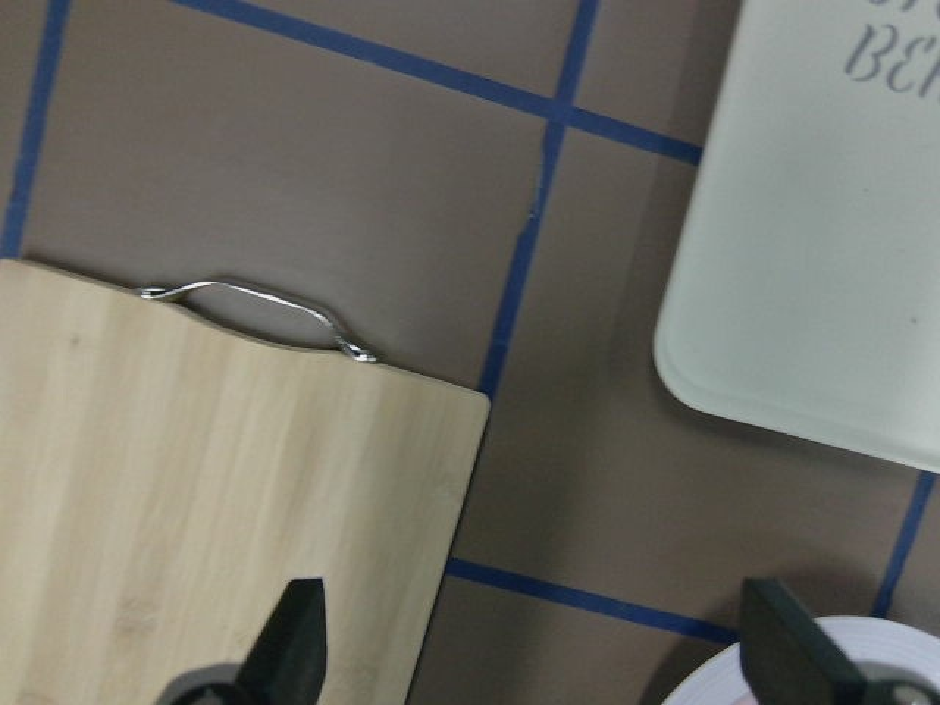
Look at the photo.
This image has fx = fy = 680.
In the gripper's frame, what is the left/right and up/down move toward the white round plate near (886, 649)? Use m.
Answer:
0.193 metres right, 0.110 metres down
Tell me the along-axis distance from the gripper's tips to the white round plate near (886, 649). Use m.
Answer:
About 0.169 metres
